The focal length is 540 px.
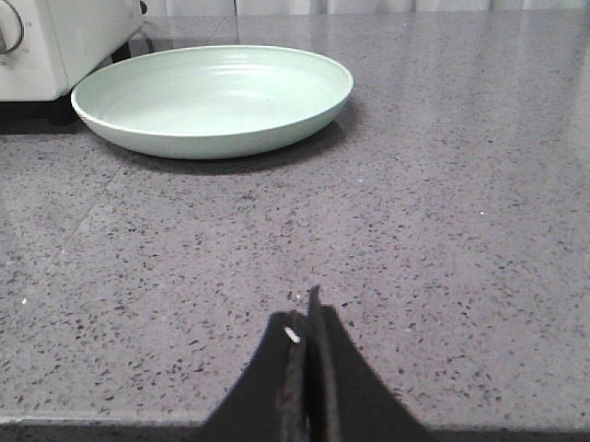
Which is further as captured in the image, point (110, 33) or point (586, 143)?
point (110, 33)

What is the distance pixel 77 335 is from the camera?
212 mm

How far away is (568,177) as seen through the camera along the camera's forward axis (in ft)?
1.011

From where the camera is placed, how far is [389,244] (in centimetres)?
25.7

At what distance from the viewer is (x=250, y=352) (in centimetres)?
20.2

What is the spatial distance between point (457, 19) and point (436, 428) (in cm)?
59.5

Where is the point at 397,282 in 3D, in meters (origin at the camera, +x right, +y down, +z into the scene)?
(0.044, 0.027, 0.233)

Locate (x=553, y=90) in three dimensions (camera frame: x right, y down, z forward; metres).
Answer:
(0.207, -0.105, 0.434)

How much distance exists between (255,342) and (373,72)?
34.4cm

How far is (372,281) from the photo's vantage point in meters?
0.234

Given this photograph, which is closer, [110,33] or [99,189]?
[99,189]

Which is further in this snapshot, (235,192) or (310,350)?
(235,192)

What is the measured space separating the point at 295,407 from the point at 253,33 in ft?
1.970

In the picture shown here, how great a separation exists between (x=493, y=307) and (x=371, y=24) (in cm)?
50.5

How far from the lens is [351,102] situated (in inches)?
16.67

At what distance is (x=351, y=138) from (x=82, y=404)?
241mm

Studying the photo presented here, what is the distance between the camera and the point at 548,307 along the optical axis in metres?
0.218

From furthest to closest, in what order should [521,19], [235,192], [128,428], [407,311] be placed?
[521,19] > [235,192] > [407,311] > [128,428]

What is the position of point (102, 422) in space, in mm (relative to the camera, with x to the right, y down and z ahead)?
(-63, 66, 179)

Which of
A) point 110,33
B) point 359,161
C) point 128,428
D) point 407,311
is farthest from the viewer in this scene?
point 110,33

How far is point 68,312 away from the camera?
22.3cm

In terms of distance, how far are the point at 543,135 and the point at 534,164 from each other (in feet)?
0.156

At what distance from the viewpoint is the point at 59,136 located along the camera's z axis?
1.232 ft
